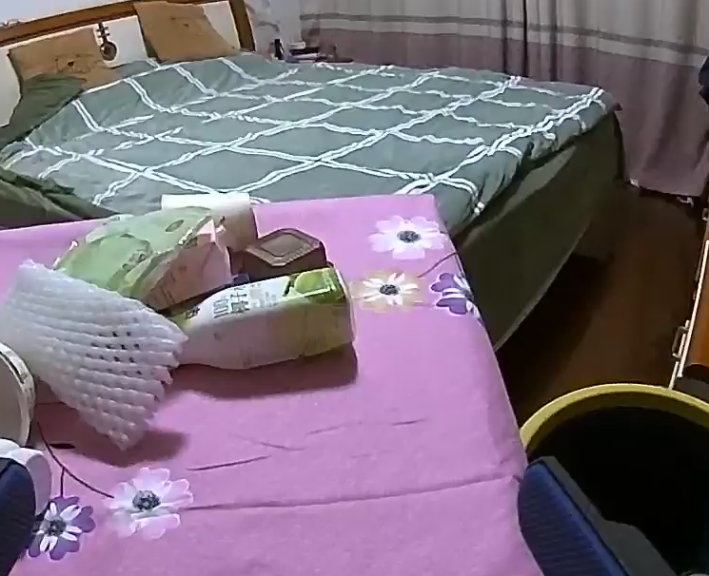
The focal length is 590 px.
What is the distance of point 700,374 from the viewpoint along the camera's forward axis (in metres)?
0.663

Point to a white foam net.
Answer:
(100,346)

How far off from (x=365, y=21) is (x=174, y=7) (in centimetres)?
120.3

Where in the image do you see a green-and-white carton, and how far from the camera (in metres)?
[281, 322], 0.391 metres

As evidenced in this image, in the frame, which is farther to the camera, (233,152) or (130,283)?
(233,152)

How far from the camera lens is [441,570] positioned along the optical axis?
262mm

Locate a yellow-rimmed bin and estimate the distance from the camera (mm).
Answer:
(676, 489), 431 mm

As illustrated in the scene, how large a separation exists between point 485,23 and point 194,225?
2.977m

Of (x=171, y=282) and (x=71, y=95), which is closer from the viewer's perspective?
(x=171, y=282)

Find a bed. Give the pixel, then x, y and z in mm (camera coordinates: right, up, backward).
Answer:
(300,127), at (-156, 483, -1713)

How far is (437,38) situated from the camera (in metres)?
3.092

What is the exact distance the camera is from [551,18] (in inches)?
106.07

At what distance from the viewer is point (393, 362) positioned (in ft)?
1.356

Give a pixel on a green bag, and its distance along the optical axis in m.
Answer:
(138,251), 0.401 m

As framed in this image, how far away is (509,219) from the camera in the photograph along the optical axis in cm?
123.4

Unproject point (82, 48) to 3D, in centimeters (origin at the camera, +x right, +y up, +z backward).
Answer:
(-117.6, 108.7, -224.1)

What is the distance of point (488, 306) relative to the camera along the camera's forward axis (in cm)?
121.7

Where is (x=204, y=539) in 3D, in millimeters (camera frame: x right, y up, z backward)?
(-76, -132, -279)

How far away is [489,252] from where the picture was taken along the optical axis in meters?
1.173

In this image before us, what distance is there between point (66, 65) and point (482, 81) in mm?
1714

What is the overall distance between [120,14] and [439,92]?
1601 millimetres

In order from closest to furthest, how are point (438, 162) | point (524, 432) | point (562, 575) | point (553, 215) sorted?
point (562, 575) → point (524, 432) → point (438, 162) → point (553, 215)
